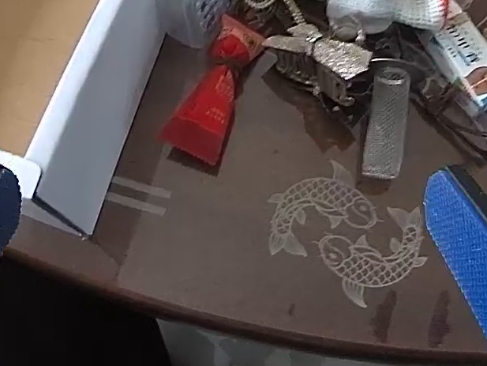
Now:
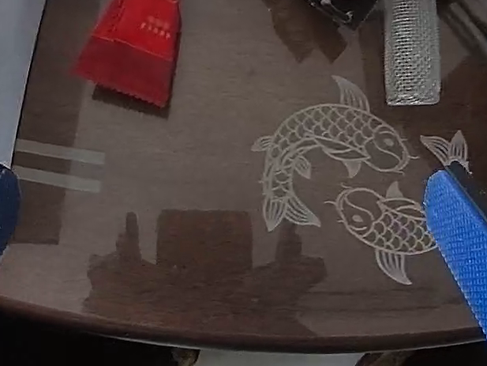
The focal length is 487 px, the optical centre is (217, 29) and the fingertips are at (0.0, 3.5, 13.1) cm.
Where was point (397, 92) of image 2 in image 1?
[368, 167]
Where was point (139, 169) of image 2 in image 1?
[192, 204]
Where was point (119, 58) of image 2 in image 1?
[189, 131]
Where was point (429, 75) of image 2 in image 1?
[394, 159]
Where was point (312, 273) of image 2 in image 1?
[296, 289]
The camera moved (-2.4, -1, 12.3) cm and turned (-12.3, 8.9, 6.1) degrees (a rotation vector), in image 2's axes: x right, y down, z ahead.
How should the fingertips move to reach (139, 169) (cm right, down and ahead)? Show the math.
Match in image 1: (192, 204)
Lens distortion: too large to triangulate
Depth by eye ~ 21.9 cm
Right of the camera ~ -3.6 cm
Down from the camera ~ 6.5 cm
From the fingertips = (right, down, depth) - fingertips = (-3.6, 6.5, 21.9) - (0.0, 3.5, 13.1) = (-3.6, 3.0, 8.8) cm
Would the fingertips close on that exact spot? no
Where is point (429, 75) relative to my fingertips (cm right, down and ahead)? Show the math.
Match in image 1: (394, 159)
Lens distortion: noticeable, but triangulation still works here
Without the rotation = (394, 159) rotated by (12.3, -8.9, -6.1) degrees = (315, 34)
Shift in x = 315 - 429 = -114 px
Pixels from centre = 315 - 217 = 98 px
Depth = (focal length * move right - pixels from centre * move ahead) / shift = (487 * (-2.4) - 98 * 12.3) / (-114) = (-1168.8 - 1205.4) / (-114) = -2374.2 / (-114) = 20.8 cm
Right of the camera ~ 9.8 cm
Down from the camera ~ 2.1 cm
From the fingertips = (right, down, depth) - fingertips = (9.8, 2.1, 20.8) - (0.0, 3.5, 13.1) = (9.8, -1.4, 7.7) cm
Would the fingertips close on that exact spot? no
